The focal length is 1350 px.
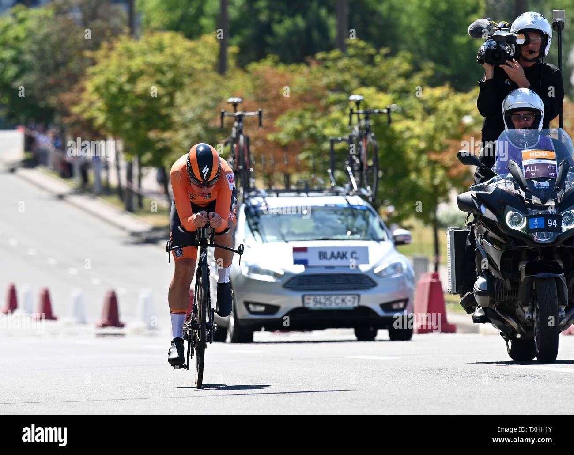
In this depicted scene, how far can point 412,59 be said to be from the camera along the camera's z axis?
7638 cm

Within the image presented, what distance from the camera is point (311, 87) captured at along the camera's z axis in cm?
3606

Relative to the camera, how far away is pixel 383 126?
30.3m

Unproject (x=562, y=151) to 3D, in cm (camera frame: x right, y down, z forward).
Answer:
(216, -60, 1057)

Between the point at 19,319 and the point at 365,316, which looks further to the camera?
the point at 19,319

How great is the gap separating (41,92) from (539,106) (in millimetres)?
50068

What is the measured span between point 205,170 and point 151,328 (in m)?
13.3

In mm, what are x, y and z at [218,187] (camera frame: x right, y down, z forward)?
(-505, -291, 9922)

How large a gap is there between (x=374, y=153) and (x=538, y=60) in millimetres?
8667

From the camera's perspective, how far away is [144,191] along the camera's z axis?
5684 cm

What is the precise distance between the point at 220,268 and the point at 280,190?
7.24m

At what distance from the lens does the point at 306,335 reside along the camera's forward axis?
69.9 ft

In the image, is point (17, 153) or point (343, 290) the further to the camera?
point (17, 153)

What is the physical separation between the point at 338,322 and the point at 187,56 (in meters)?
30.8

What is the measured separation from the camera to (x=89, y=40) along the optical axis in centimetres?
5691

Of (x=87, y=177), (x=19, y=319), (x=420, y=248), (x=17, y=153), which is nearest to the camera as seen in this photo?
(x=19, y=319)

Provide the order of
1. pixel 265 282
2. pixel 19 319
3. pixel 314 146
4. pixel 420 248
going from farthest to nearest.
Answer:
1. pixel 420 248
2. pixel 314 146
3. pixel 19 319
4. pixel 265 282

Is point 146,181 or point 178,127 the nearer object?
point 178,127

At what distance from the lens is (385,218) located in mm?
31250

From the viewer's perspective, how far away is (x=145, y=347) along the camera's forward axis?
649 inches

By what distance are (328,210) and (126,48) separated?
31570mm

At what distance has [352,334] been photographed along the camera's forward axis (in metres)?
21.3

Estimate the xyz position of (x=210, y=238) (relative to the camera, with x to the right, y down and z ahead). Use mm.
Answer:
(-563, 83, 9969)
